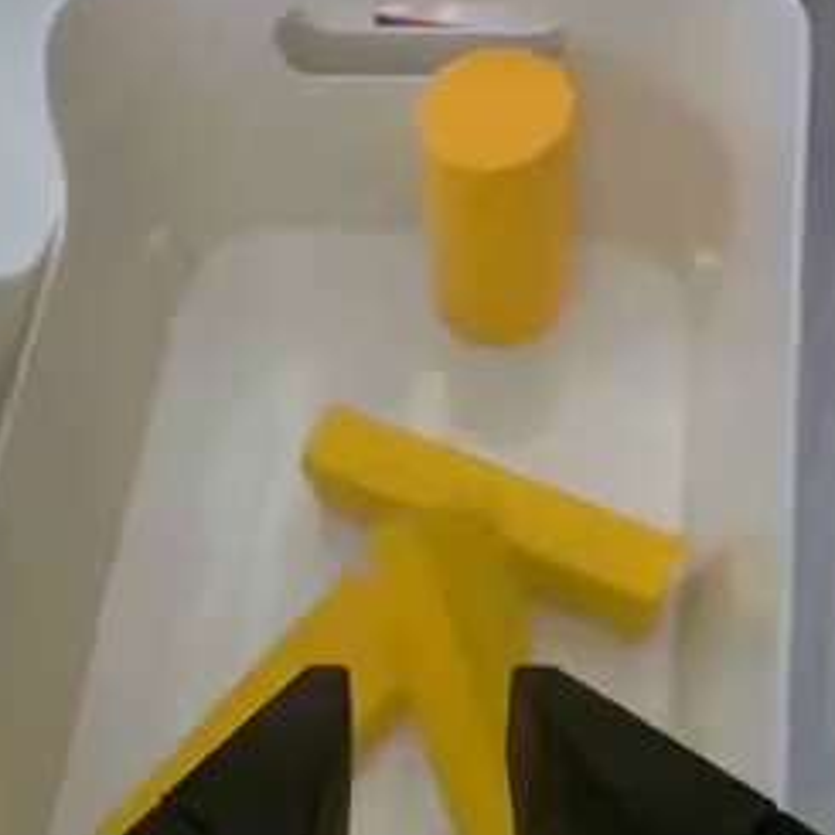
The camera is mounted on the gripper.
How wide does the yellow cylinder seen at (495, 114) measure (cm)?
2.8
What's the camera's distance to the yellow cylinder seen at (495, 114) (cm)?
20.4
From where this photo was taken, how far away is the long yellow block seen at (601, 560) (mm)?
213
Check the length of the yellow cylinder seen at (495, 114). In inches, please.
2.5
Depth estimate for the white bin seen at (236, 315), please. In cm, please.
27.2
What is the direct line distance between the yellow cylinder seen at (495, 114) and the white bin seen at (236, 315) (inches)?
3.5
